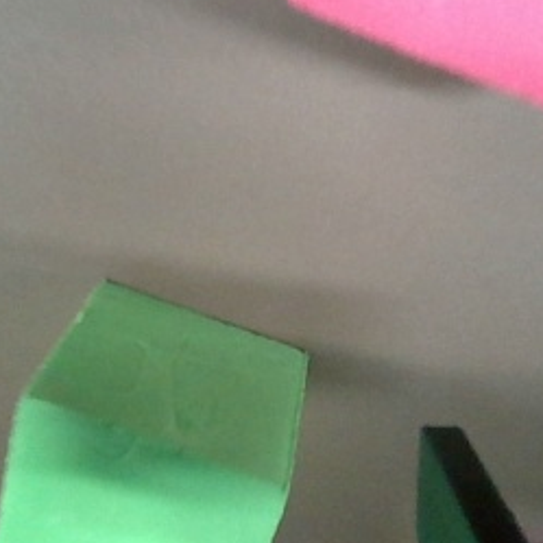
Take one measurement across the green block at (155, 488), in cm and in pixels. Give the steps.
Actual span ≈ 5.7 cm
Opposite edges: (11, 442), (275, 526)
Span in the image = √((275 − 11)² + (526 − 442)²) = 277 px
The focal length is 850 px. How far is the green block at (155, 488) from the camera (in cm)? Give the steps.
Distance from the camera = focal length × actual span ÷ span in the image = 850 × 5.7 ÷ 277 = 17.5 cm
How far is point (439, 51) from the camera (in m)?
0.144
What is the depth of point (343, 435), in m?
0.230
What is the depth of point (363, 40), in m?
0.203
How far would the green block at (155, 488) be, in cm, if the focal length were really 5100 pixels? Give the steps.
Distance from the camera = focal length × actual span ÷ span in the image = 5100 × 5.7 ÷ 277 = 104.9 cm
